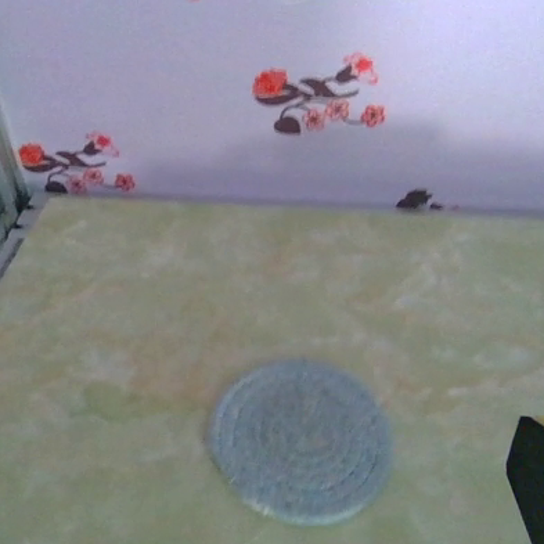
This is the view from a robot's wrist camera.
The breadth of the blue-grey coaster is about 10.3 centimetres.
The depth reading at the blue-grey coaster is 32.8 centimetres.
